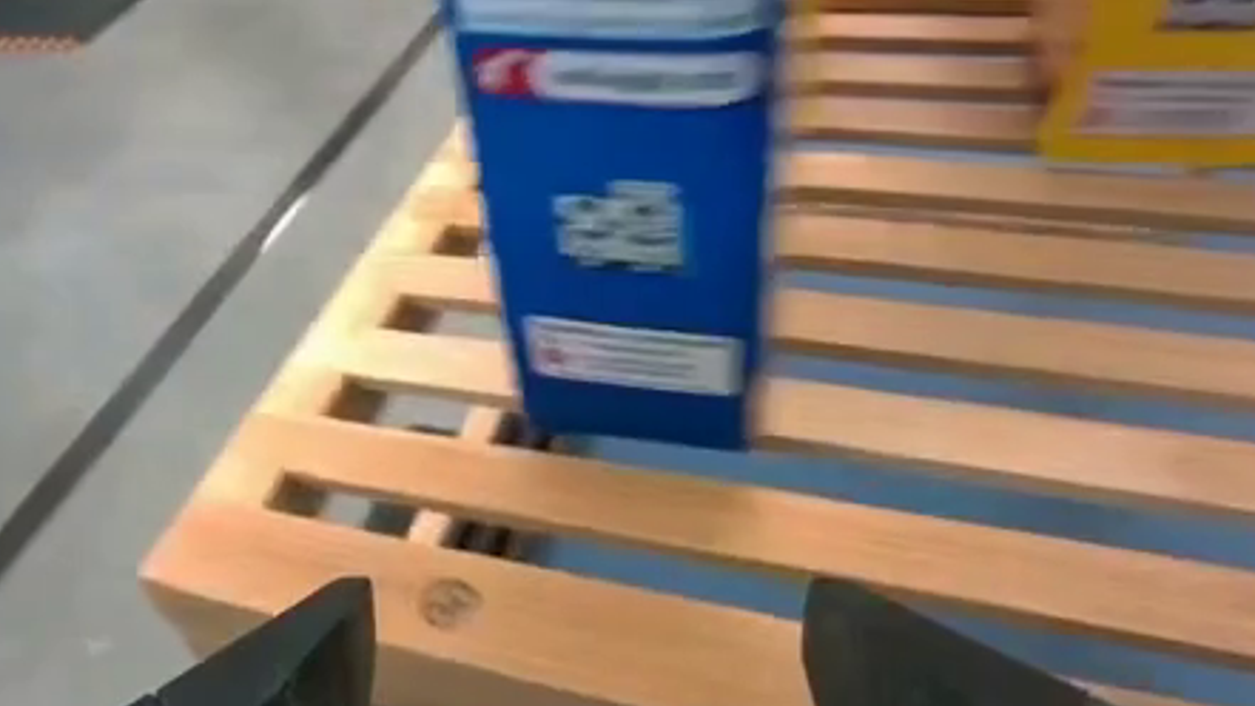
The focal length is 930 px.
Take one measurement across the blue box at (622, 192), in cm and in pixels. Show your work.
Physical span ≈ 3.9 cm
Edges: (482, 192), (766, 192)
Span in pixels = 766 - 482 = 284 px
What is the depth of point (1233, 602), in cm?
12.6
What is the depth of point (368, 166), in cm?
225.2
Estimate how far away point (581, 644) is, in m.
0.14
